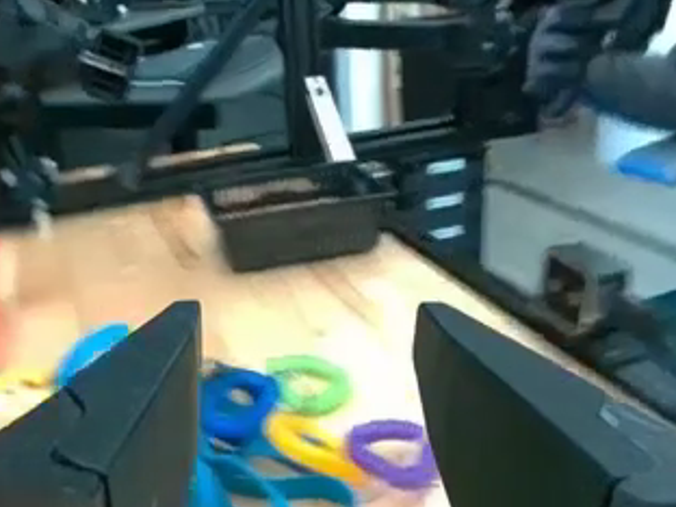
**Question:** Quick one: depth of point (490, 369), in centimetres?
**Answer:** 8.6

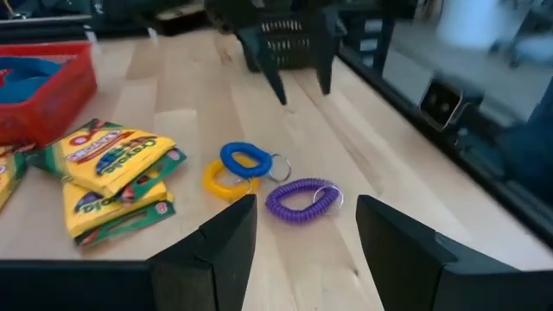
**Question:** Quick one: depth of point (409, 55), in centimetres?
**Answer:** 240.3

